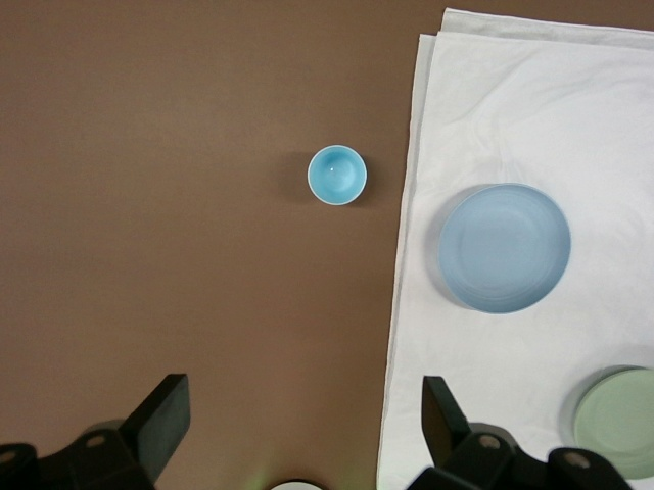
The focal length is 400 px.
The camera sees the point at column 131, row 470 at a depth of 87 mm.
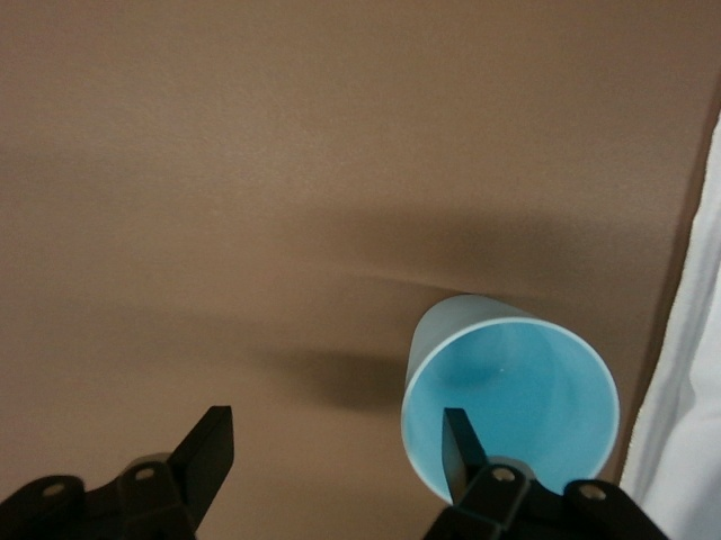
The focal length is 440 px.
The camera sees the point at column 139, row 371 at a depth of 235 mm.
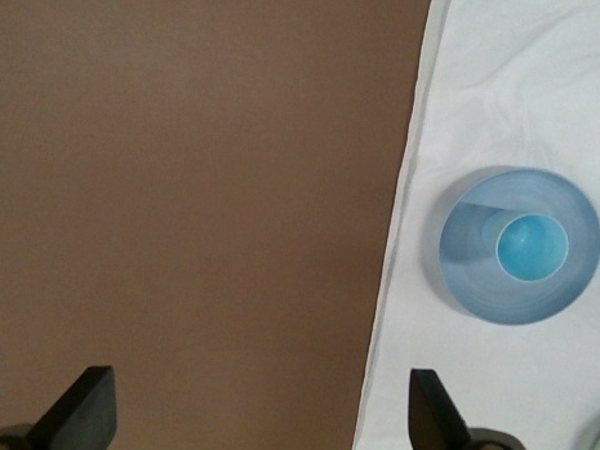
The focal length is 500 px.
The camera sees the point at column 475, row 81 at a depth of 591 mm.
